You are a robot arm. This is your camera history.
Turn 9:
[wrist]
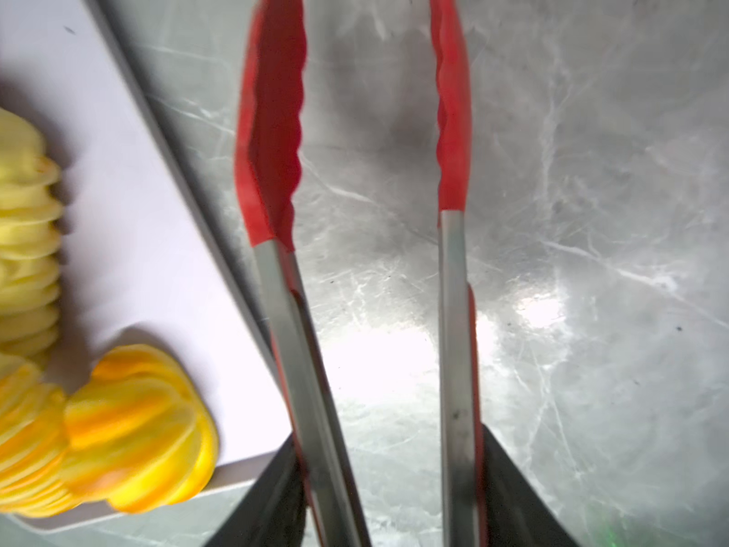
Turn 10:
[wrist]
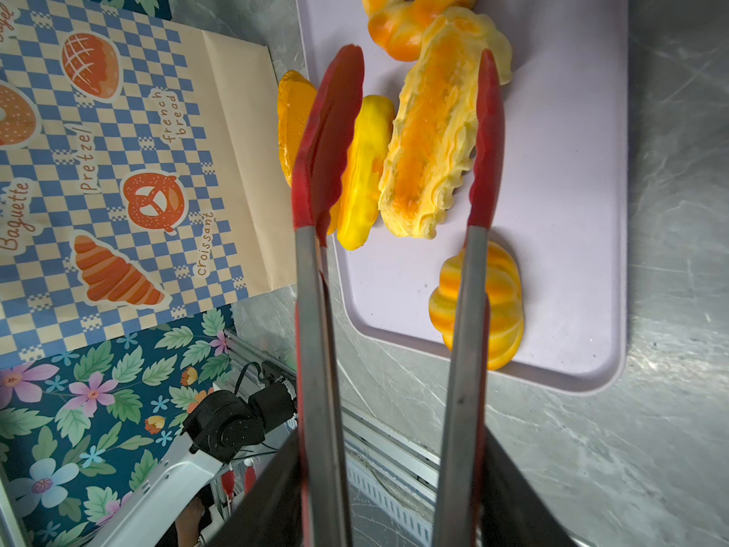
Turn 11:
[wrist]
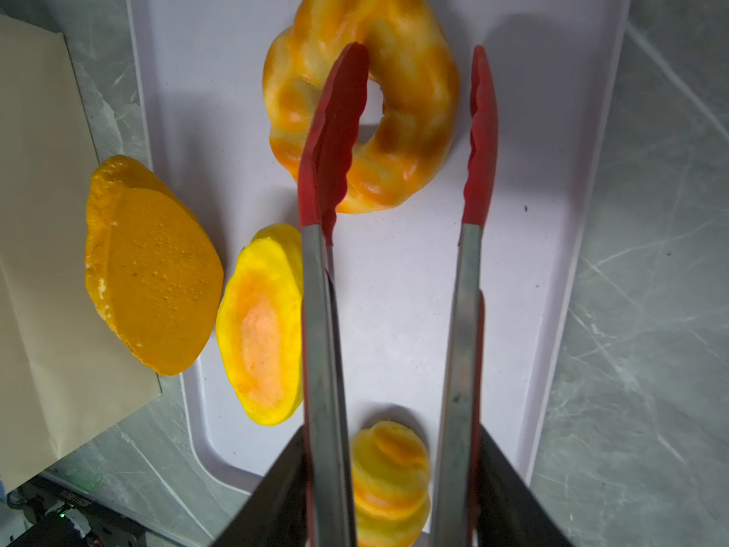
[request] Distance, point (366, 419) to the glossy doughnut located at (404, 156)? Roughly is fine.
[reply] Around 17 centimetres.
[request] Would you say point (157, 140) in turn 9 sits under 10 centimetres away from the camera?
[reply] No.
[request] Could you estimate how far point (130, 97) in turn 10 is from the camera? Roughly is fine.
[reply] Around 30 centimetres.
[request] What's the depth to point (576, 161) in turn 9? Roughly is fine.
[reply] Around 12 centimetres.
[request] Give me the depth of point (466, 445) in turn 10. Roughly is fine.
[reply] Around 7 centimetres.
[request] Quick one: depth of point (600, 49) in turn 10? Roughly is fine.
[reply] Around 15 centimetres.
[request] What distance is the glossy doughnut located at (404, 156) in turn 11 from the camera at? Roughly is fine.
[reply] Around 15 centimetres.
